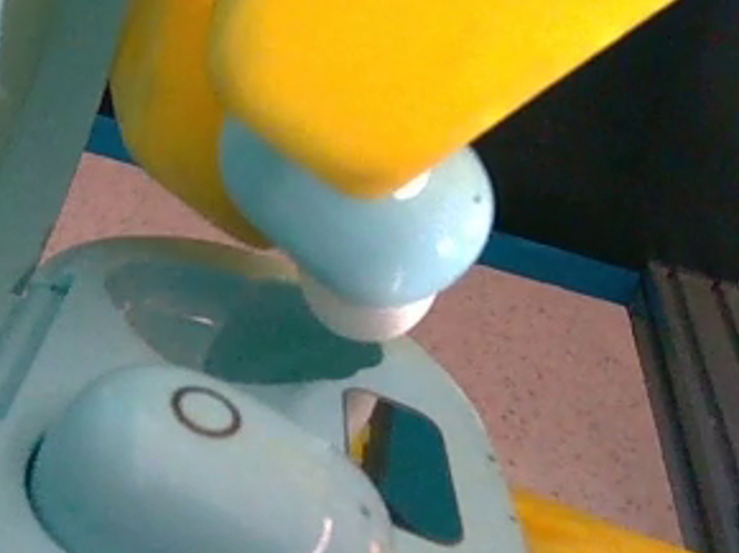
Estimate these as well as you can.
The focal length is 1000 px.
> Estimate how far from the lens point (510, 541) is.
69 millimetres
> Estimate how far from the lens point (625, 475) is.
519 millimetres
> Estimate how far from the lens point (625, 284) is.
703 millimetres
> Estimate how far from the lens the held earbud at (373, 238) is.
70 millimetres
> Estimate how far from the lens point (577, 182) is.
679 millimetres
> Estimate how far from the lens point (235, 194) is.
72 millimetres
